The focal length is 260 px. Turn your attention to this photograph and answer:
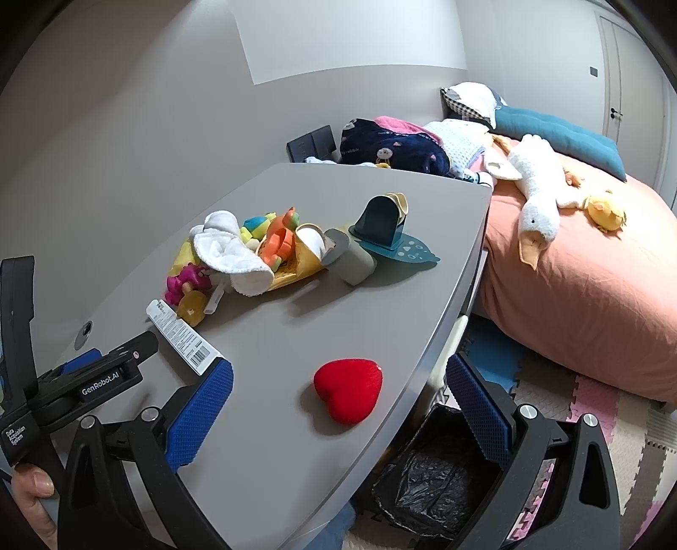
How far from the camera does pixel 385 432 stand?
0.179 metres

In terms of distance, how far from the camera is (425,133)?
1.910 feet

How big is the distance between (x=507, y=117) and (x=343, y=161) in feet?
4.767

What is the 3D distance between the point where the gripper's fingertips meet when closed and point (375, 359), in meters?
0.074

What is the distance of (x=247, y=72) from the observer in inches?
16.04

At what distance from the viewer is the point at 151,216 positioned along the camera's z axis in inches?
15.35

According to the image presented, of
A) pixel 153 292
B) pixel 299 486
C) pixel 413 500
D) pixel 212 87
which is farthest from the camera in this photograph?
pixel 413 500

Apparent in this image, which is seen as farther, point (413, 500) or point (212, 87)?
point (413, 500)

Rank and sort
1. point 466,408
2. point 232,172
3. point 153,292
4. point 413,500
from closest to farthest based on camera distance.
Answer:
point 466,408 < point 153,292 < point 232,172 < point 413,500

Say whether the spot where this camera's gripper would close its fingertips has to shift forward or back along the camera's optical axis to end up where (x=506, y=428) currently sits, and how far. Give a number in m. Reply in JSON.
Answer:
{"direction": "back", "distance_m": 0.068}

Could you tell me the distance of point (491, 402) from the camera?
7.4cm

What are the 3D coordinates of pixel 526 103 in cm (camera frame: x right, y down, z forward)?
(185.0, -179.2, 156.4)

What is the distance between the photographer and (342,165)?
1.589ft

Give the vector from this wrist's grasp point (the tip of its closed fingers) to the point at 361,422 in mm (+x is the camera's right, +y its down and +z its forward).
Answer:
(15, 59, 33)

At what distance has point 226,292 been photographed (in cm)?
27.4

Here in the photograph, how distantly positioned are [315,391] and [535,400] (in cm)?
96.7

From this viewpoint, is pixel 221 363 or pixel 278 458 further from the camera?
pixel 278 458

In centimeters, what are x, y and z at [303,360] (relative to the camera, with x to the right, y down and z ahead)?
(-3.0, 6.2, 20.6)

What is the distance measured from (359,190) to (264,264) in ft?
0.751

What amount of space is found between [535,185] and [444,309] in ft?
2.732

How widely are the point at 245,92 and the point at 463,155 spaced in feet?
2.420

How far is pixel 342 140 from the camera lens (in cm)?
66.1

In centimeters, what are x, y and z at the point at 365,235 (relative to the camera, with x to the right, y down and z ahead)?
(2.6, -4.9, 25.5)

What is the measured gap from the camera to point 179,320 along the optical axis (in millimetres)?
228

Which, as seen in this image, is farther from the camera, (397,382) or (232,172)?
(232,172)

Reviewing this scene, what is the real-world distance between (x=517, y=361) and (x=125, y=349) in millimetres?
1125

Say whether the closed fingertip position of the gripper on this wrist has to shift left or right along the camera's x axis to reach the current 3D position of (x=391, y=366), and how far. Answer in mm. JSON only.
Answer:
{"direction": "right", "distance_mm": 39}
